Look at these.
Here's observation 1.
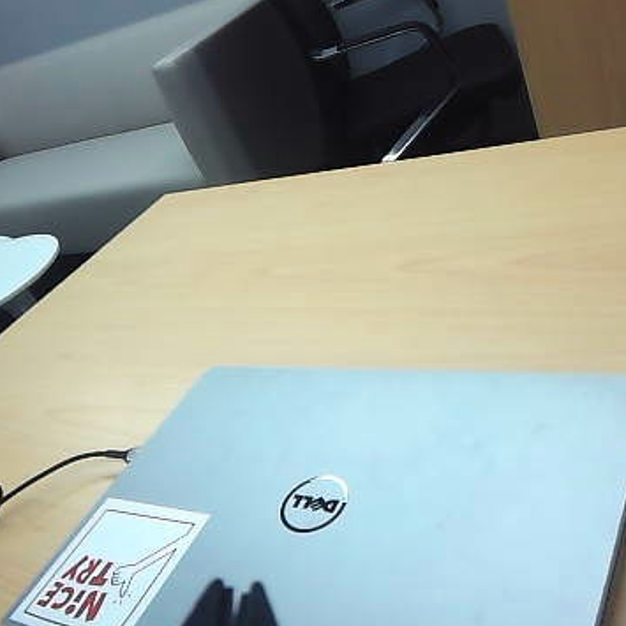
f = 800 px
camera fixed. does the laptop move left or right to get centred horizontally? Left
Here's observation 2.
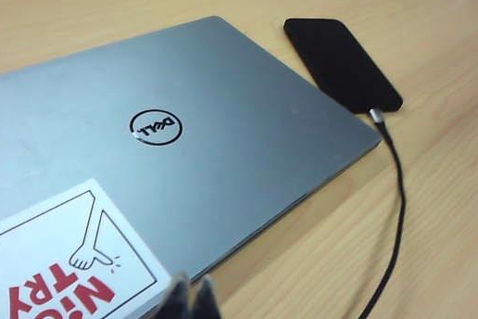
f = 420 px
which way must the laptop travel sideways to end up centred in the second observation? Right
